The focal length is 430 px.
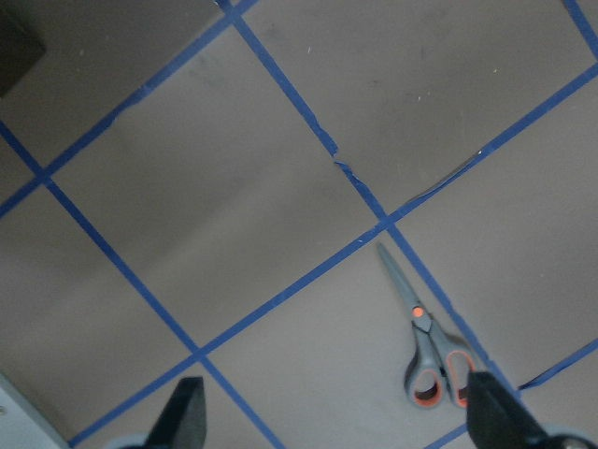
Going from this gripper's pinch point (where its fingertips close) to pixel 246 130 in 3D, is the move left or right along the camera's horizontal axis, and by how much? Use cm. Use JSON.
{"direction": "left", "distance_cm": 6.3}

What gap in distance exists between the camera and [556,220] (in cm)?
41.6

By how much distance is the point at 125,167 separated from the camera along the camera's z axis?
0.42m

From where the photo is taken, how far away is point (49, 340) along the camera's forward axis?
459mm

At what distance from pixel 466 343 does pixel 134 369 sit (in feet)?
1.15

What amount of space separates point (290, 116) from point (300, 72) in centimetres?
4.0

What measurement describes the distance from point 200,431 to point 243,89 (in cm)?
32.2

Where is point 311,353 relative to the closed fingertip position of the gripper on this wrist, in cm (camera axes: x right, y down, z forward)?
(0.0, 7.5, 29.5)

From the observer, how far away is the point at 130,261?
438 millimetres

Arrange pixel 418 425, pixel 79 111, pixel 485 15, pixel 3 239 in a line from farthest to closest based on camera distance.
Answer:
pixel 418 425 > pixel 3 239 > pixel 79 111 > pixel 485 15

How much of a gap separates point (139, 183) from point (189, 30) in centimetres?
14.9

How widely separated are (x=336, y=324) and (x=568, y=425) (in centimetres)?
27.7

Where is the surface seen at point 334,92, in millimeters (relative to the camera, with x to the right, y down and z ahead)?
(32, -123, 396)

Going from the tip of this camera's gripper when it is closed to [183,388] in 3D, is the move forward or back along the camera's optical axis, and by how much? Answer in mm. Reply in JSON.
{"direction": "back", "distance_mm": 24}

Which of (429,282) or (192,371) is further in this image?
(192,371)

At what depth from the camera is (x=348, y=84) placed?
1.295ft

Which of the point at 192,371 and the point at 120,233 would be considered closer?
the point at 120,233

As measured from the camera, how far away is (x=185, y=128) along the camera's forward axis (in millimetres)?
407

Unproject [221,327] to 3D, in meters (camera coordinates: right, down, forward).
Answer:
(-0.082, 0.106, 0.451)

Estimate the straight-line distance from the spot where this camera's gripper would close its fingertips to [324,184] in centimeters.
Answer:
27.3

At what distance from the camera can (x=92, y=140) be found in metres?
0.41

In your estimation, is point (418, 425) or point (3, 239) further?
point (418, 425)

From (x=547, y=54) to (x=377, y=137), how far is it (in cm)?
16.5

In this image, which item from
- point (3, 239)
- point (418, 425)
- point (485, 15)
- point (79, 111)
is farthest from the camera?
point (418, 425)

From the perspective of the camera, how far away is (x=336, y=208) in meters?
0.42

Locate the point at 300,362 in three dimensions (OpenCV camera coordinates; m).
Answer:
(0.000, 0.144, 0.458)

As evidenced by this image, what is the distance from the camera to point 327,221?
1.389ft
